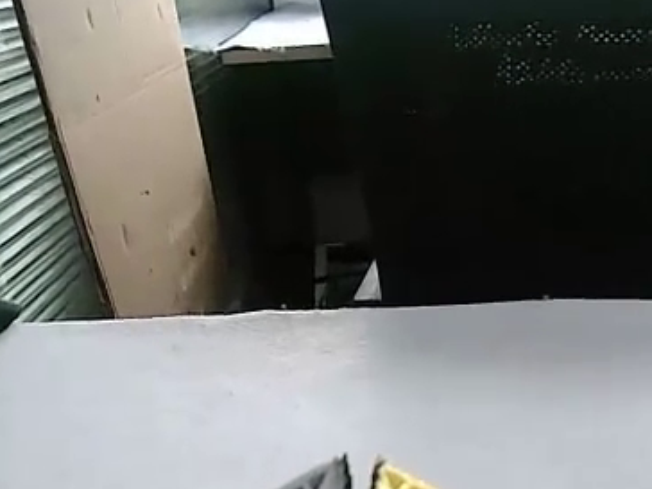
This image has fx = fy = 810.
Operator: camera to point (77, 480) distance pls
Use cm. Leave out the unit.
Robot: 40.4
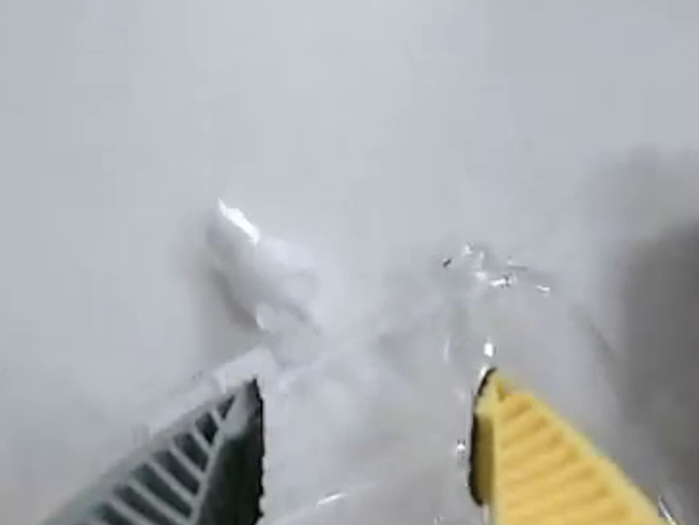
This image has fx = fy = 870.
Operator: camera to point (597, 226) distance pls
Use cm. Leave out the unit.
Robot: 27.6
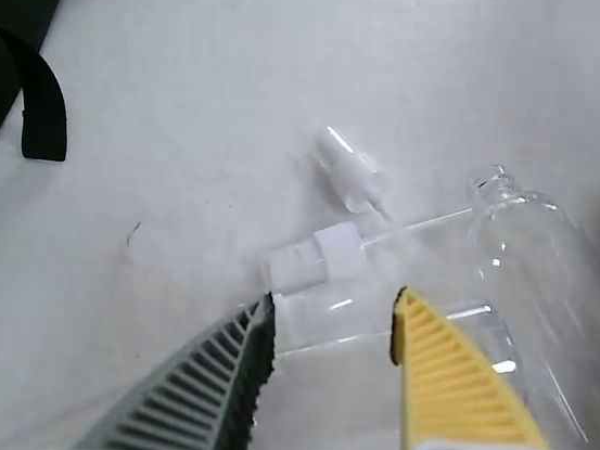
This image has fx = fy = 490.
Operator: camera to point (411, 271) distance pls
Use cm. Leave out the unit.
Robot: 20.8
